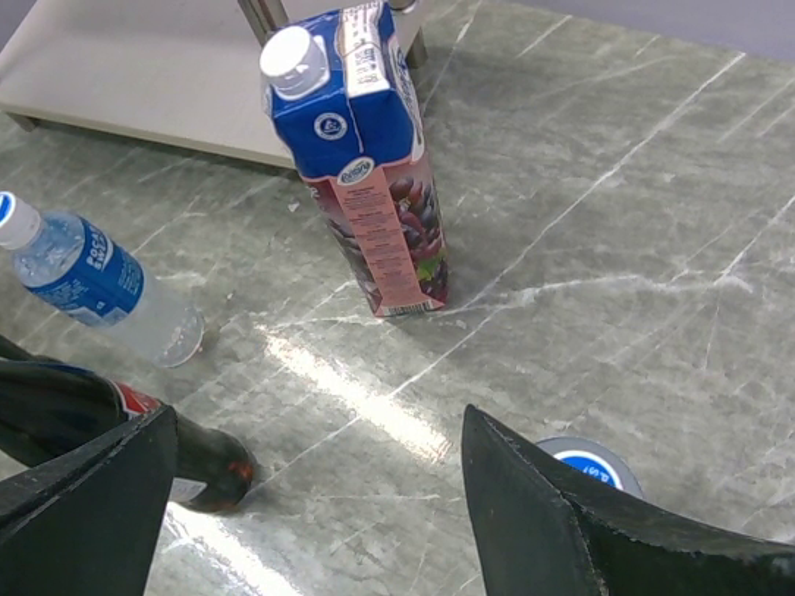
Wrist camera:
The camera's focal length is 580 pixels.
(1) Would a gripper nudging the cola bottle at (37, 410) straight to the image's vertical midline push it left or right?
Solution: right
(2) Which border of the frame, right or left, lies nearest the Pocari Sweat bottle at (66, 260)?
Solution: left
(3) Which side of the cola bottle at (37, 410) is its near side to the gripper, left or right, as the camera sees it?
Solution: right
